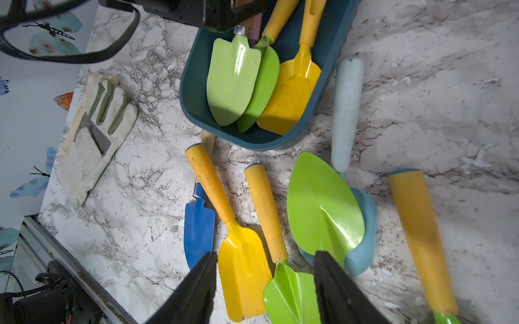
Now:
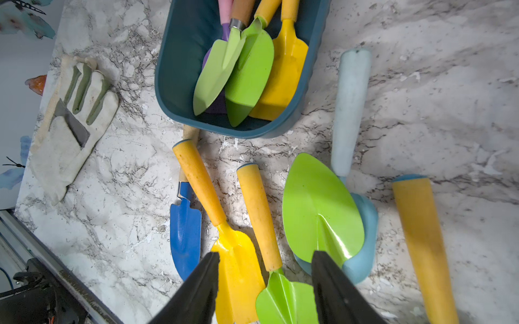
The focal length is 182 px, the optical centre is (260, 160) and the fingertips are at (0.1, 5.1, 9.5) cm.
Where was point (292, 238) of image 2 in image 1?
[297, 233]
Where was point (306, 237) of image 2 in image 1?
[310, 231]
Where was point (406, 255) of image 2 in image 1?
[406, 246]
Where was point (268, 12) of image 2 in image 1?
[274, 32]
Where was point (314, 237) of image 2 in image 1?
[317, 231]
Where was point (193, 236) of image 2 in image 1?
[206, 234]
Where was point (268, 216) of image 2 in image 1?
[274, 212]
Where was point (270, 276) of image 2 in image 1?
[277, 267]
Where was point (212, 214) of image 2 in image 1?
[222, 213]
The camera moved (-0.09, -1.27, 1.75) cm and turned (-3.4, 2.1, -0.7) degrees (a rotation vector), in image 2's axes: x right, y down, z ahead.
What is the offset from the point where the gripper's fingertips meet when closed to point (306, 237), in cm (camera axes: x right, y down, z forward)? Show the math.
In image 1: (310, 231)
Lens distortion: small
Without the rotation = (310, 231) rotated by (3.4, -2.1, 0.7) degrees = (301, 219)
Parallax in y = 219 − 237 = -18 px
Pixels from centre = 219 − 160 = 59 px
Depth = (focal length × move down − pixels from centre × move ahead) ÷ parallax = (182 × (-1.27) − 59 × 1.75) ÷ (-18) = (-231.14 − 103.25) ÷ (-18) = -334.39 ÷ (-18) = 18.6 cm
Right of the camera ≈ 4.8 cm
Down from the camera ≈ 7.3 cm
From the fingertips = (right, down, depth) − fingertips = (4.8, 7.3, 18.6) − (0.1, 5.1, 9.5) = (4.7, 2.2, 9.1) cm
Between the fingers? no
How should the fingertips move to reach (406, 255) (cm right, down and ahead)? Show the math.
In image 1: (406, 246)
Lens distortion: small
Without the rotation = (406, 246) rotated by (3.4, -2.1, 0.7) degrees = (391, 233)
Parallax in y = 233 − 255 = -22 px
Pixels from centre = 233 − 160 = 73 px
Depth = (focal length × move down − pixels from centre × move ahead) ÷ parallax = (182 × (-1.27) − 73 × 1.75) ÷ (-22) = (-231.14 − 127.75) ÷ (-22) = -358.89 ÷ (-22) = 16.3 cm
Right of the camera ≈ 13.2 cm
Down from the camera ≈ 7.9 cm
From the fingertips = (right, down, depth) − fingertips = (13.2, 7.9, 16.3) − (0.1, 5.1, 9.5) = (13.1, 2.8, 6.8) cm
Between the fingers? no
